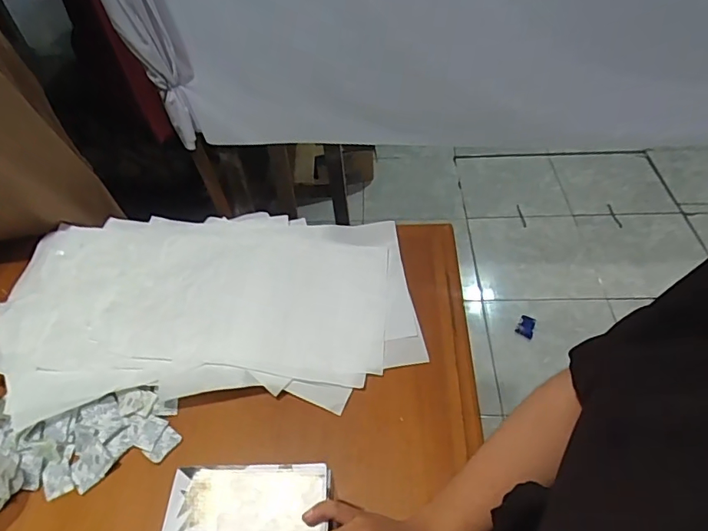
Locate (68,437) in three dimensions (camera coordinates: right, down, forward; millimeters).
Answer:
(-336, 202, 574)

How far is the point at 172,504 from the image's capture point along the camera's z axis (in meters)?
0.440

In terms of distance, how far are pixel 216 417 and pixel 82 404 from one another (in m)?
0.162

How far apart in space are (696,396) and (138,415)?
0.568 metres

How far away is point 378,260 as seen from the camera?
0.735m

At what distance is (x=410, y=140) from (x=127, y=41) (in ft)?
1.860

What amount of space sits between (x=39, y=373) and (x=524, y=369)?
121.5 centimetres

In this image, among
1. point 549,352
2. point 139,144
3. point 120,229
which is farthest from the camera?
point 139,144

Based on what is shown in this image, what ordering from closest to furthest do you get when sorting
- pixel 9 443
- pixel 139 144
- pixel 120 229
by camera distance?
pixel 9 443
pixel 120 229
pixel 139 144

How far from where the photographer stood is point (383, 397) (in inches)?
23.47

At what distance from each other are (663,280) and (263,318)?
1434 mm

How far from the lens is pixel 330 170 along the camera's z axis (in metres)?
1.663

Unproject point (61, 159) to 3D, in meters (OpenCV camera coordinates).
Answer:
(-0.441, -0.159, 0.734)

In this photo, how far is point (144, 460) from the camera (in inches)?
22.24

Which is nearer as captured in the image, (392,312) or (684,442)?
(684,442)

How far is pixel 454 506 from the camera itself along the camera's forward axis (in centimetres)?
42.4

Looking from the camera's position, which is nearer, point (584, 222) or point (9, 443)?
point (9, 443)

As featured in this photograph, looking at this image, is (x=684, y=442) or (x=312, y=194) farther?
(x=312, y=194)

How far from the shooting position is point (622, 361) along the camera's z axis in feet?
0.883

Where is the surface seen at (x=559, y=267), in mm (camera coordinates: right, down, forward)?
(679, 6, 1613)

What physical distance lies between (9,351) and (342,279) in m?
0.443

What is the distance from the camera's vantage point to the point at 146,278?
2.353 feet

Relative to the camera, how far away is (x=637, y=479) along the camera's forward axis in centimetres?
22.9
